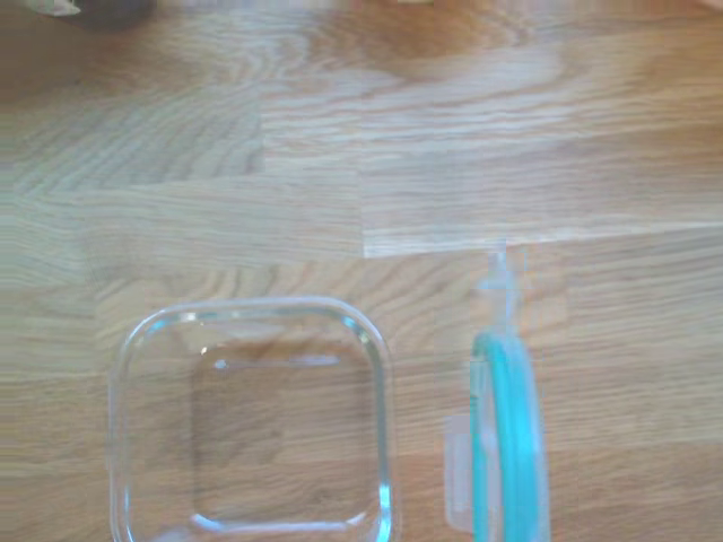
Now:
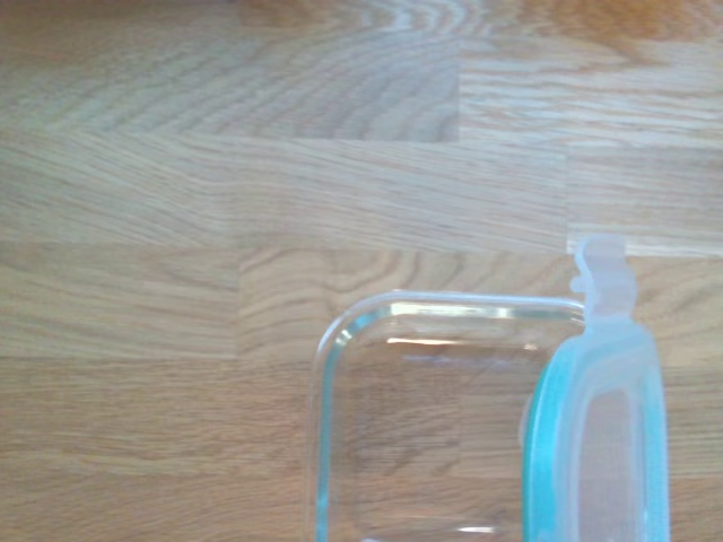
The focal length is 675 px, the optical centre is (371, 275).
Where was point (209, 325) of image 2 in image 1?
[74, 348]
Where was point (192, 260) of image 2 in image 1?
[58, 296]
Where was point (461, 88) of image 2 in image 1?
[263, 125]
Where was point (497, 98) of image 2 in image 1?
[295, 130]
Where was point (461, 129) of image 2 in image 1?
[266, 160]
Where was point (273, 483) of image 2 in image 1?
[131, 475]
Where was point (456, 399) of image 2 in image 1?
[277, 393]
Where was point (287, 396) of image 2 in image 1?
[138, 402]
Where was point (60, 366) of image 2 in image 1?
out of view
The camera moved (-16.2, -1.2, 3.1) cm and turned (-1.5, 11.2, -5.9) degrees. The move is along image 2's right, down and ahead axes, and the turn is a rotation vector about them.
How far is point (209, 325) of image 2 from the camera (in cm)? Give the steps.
Same point in image 1: (74, 348)
Lens distortion: small
Corrected for the turn = (74, 348) rotated by (1.5, -11.2, 5.9) degrees = (-106, 296)
Shift in x = -106 - 209 = -315 px
Pixels from centre = -106 - 371 = -477 px
Depth = (focal length · move right - pixels from centre · move ahead) / shift = (675 · (-16.2) - (-477) · 3.1) / (-315) = (-10935 - (-1478.7)) / (-315) = -9456.3 / (-315) = 30.0 cm
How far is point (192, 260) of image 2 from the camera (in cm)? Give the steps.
Same point in image 1: (58, 296)
Lens distortion: small
Corrected for the turn = (58, 296) rotated by (1.5, -11.2, 5.9) degrees = (-120, 236)
Shift in x = -120 - 192 = -312 px
Pixels from centre = -120 - 371 = -491 px
Depth = (focal length · move right - pixels from centre · move ahead) / shift = (675 · (-16.2) - (-491) · 3.1) / (-312) = (-10935 - (-1522.1)) / (-312) = -9412.9 / (-312) = 30.2 cm
